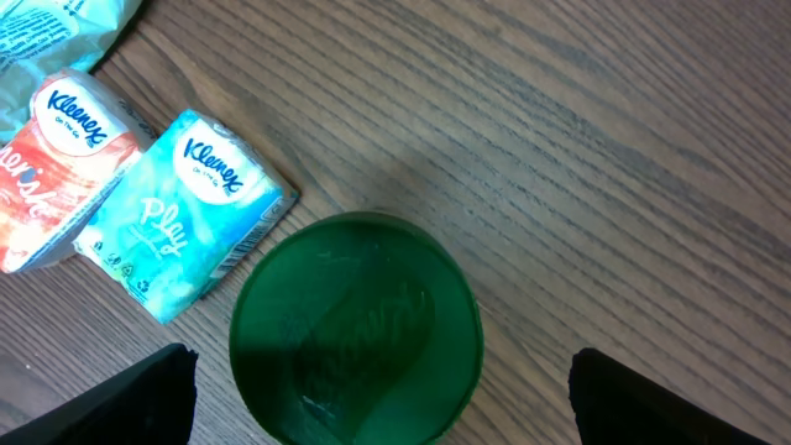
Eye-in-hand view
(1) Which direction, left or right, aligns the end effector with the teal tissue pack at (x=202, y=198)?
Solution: left
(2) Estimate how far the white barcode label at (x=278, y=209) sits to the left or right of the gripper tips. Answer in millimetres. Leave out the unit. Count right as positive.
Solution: -48
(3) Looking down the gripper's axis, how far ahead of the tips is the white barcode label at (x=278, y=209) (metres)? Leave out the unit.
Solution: 0.084
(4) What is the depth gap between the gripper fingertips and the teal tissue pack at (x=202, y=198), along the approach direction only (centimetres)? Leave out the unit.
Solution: 7.6
